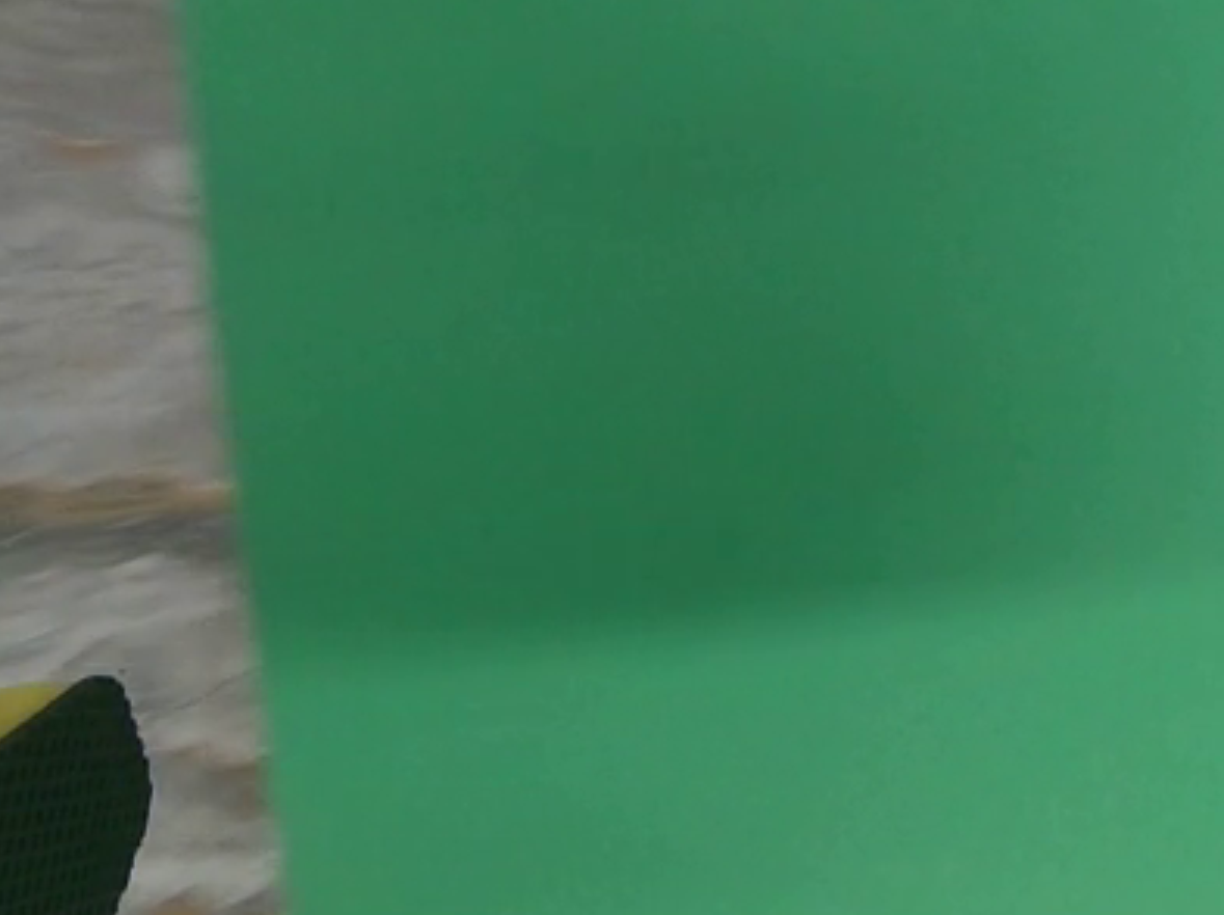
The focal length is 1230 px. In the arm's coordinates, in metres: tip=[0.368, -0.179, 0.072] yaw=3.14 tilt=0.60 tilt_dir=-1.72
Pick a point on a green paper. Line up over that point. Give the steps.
Green paper: at (945, 135)
Spot straight below the gripper: (680, 650)
Error right in the image ≈ 0.032 m
Error up in the image ≈ 0.062 m
Image right, in the arm's axes = (cos(yaw), sin(yaw)) = (cos(3.14), sin(3.14)) = (-1.000, 0.002)
Image up, in the arm's axes = (-sin(yaw), cos(yaw)) = (-0.002, -1.000)
Move = error right · image right + error up · image up = 0.032 · (-1.000, 0.002) + 0.062 · (-0.002, -1.000) = (-0.032, -0.062) m
Target = tip + move = (0.368, -0.179) + (-0.032, -0.062) = (0.336, -0.241) m
Length of the move = √((-0.032)² + (-0.062)²) = 0.070 m
Already lined up (within 0.02 m)? 0.070 ≥ 0.02, so no
